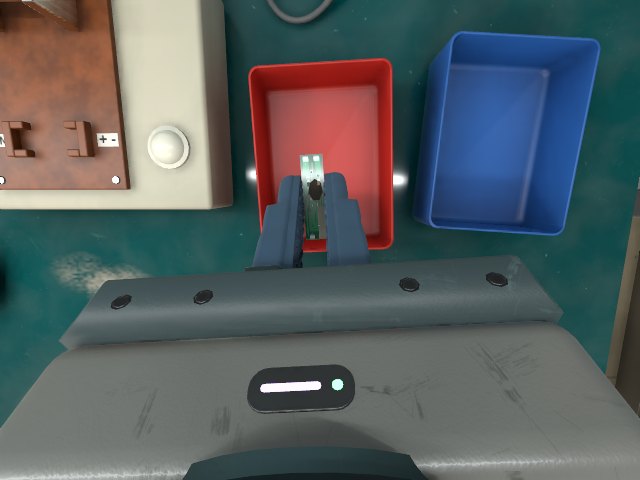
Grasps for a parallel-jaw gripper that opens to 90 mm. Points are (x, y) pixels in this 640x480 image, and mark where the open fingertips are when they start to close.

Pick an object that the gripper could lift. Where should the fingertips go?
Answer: [[518, 150], [580, 155]]

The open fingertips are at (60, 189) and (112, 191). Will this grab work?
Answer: No

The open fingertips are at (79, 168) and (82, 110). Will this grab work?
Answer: Yes

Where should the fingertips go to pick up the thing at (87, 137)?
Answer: [[55, 140], [109, 140]]

